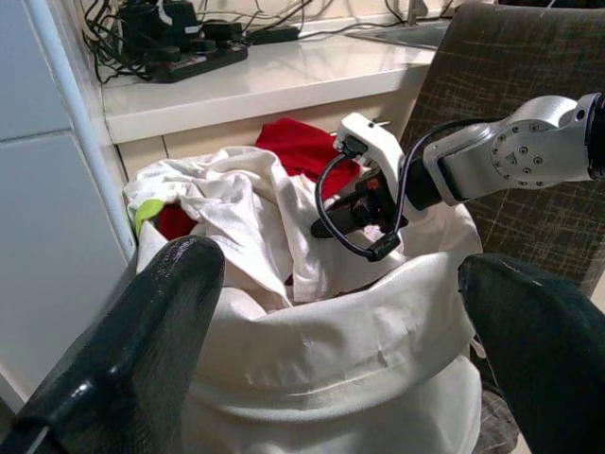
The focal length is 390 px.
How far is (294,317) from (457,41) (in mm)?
568

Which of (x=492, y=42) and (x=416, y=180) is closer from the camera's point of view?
(x=416, y=180)

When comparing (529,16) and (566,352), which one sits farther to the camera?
(529,16)

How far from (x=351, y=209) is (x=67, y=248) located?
24.0 centimetres

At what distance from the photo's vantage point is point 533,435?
0.073m

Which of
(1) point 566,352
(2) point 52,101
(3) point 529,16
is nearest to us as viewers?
(1) point 566,352

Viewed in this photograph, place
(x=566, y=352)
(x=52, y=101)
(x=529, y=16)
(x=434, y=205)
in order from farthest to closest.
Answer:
(x=529, y=16) → (x=434, y=205) → (x=52, y=101) → (x=566, y=352)

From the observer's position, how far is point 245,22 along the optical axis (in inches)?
46.91

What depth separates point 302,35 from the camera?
1191 millimetres

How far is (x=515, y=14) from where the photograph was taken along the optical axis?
21.50 inches

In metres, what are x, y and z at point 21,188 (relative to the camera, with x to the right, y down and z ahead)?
(-0.200, -0.026, 0.269)

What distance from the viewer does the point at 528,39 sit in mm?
529

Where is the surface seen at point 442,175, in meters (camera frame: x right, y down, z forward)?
(0.113, -0.042, 0.317)

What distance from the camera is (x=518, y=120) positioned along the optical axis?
26.9cm

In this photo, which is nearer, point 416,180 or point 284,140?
point 416,180

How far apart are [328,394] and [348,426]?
0.035 meters

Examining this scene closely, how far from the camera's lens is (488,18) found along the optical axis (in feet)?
1.891

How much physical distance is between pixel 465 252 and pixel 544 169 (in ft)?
0.276

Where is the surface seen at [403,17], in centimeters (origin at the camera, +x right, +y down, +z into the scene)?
(37.2, -79.6, 146.0)

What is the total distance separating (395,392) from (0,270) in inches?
12.22

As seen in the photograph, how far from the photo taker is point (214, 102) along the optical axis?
0.645m

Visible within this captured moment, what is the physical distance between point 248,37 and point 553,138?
1.028m

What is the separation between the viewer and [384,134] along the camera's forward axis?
0.331m
